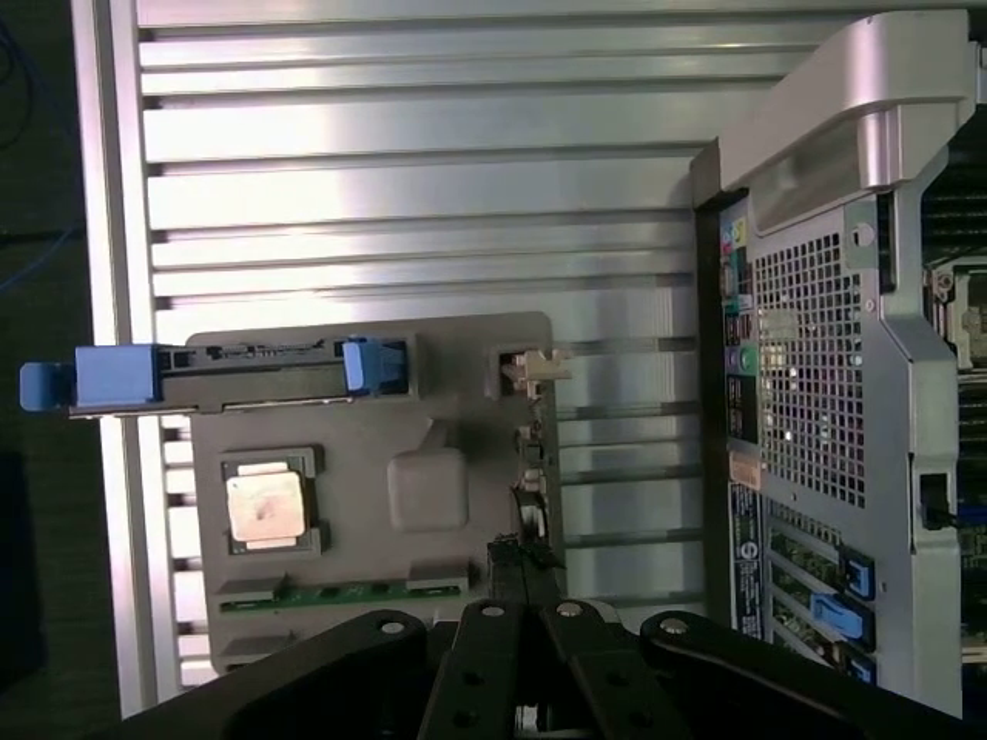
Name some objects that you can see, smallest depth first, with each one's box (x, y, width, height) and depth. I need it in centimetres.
- silver computer case: [692, 11, 290, 703], 25.3 cm
- computer processor: [221, 447, 103, 108], 34.6 cm

